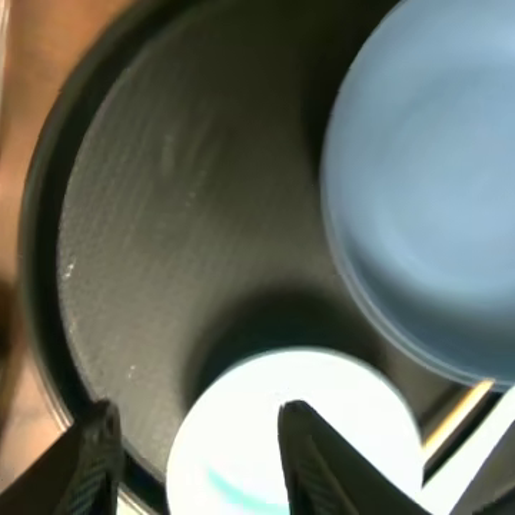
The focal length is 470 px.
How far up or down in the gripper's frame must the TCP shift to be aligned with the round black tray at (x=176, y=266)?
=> 1.8 inches down
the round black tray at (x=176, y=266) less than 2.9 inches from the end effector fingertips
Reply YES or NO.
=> NO
